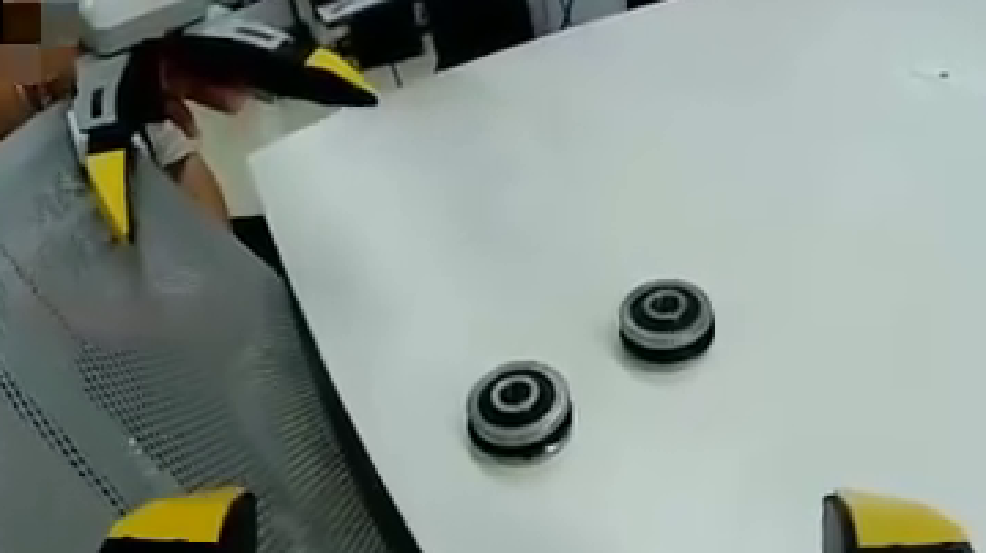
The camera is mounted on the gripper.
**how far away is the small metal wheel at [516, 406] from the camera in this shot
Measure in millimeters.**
Around 219 millimeters.

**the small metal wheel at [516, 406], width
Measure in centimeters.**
Around 4.1 centimeters.

